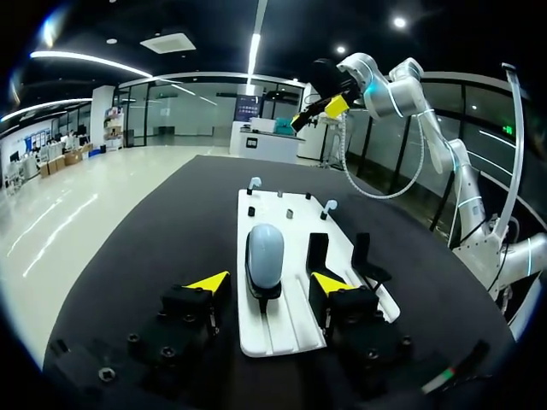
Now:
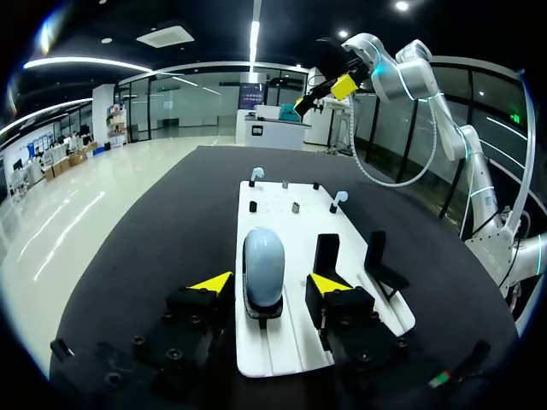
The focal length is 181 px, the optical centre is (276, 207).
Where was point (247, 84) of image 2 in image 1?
[244, 97]
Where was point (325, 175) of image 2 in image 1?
[317, 187]
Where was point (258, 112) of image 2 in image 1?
[253, 124]
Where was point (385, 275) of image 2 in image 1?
[369, 270]
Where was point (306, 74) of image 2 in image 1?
[302, 89]
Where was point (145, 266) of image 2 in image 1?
[152, 259]
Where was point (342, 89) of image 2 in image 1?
[335, 108]
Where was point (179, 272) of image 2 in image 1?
[184, 265]
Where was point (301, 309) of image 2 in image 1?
[296, 297]
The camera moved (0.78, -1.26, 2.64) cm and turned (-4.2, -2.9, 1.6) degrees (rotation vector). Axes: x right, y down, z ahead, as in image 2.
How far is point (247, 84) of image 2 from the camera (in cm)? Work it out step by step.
Match in image 1: (244, 97)
Lens distortion: too large to triangulate
Estimated depth ≈ 343.6 cm
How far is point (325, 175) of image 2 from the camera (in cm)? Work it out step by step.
Match in image 1: (317, 187)
Lens distortion: small
Without the rotation = (317, 187) rotated by (4.2, 2.9, -1.6) degrees = (326, 172)
Parallax in y = 172 - 175 = -3 px, too small to triangulate
Estimated depth ≈ 44.4 cm
